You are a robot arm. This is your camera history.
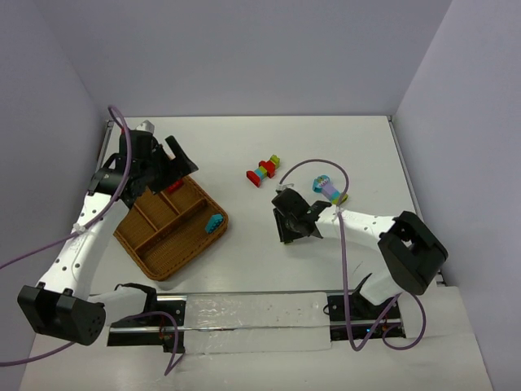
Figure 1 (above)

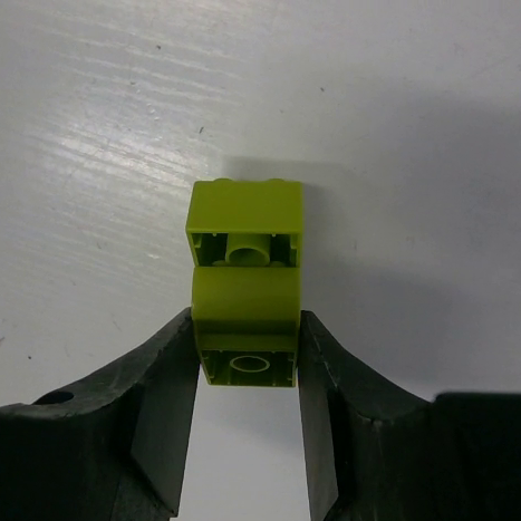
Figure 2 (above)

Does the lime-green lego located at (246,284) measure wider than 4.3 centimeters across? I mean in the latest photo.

No.

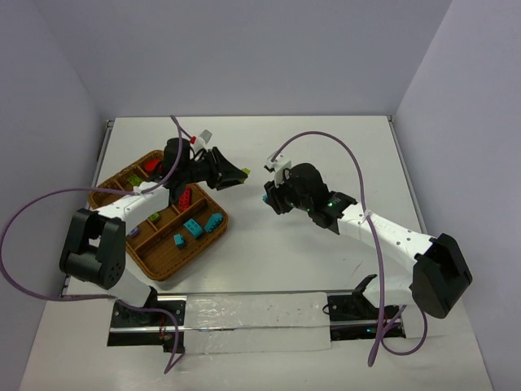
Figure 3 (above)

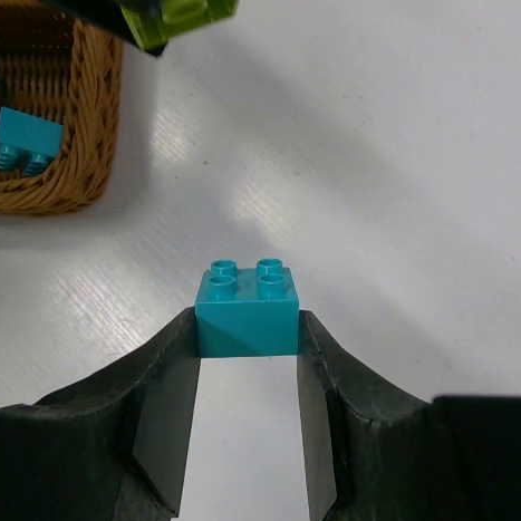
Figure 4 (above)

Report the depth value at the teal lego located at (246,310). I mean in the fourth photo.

13.5 centimeters.

